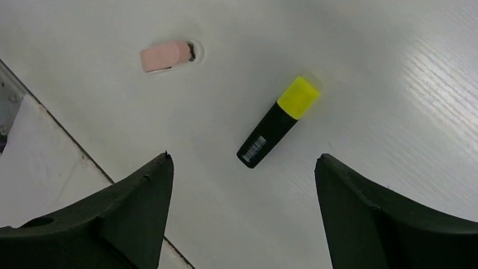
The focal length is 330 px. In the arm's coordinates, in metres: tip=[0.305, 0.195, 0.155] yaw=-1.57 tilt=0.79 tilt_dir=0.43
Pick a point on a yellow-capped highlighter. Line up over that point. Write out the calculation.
Yellow-capped highlighter: pixel (279, 122)
Where the gripper would land: (316, 110)
Error right in the image ≈ -0.032 m
Error up in the image ≈ -0.011 m
Image right, in the arm's axes = (cos(yaw), sin(yaw)) = (cos(-1.57), sin(-1.57)) = (0.001, -1.000)
Image up, in the arm's axes = (-sin(yaw), cos(yaw)) = (1.000, 0.001)
Move = error right · image right + error up · image up = -0.032 · (0.001, -1.000) + (-0.011) · (1.000, 0.001) = (-0.011, 0.032) m
New position = tip + move = (0.305, 0.195) + (-0.011, 0.032) = (0.294, 0.227) m
Length of the move = √((-0.011)² + 0.032²) = 0.034 m
Already lined up (within 0.02 m)? 0.034 ≥ 0.02, so no
